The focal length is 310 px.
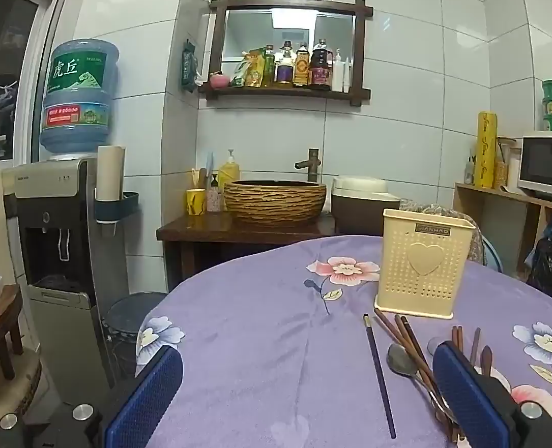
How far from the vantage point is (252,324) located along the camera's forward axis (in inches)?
16.36

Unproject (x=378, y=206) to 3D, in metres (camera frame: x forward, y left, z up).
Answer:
(0.940, -0.320, 0.060)

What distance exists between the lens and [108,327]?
0.846 metres

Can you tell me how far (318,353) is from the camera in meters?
0.351

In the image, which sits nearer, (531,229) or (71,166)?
(71,166)

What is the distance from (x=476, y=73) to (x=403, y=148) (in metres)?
0.645

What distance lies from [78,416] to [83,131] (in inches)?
40.47

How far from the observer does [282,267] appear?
0.645m

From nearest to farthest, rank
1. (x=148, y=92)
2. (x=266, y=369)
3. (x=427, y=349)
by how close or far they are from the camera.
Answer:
(x=266, y=369) → (x=427, y=349) → (x=148, y=92)

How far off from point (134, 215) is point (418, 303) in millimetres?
993

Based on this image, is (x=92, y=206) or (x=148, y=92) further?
(x=148, y=92)

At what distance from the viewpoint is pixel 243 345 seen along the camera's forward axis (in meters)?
0.365

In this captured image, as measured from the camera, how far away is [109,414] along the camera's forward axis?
0.063 meters

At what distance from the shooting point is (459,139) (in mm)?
1352

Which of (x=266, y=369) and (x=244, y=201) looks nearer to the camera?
(x=266, y=369)

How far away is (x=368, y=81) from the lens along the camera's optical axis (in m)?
1.329

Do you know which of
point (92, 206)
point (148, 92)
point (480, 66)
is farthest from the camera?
point (480, 66)

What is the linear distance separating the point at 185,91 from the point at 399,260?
111.7 centimetres

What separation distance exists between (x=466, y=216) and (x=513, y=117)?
670 millimetres

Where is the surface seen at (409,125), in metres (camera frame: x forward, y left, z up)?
(1.359, -0.628, 0.489)

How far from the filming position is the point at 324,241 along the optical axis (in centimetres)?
77.3

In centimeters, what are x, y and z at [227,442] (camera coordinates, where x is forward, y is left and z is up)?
(21.5, 4.6, -18.2)

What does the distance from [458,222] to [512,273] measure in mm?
1017
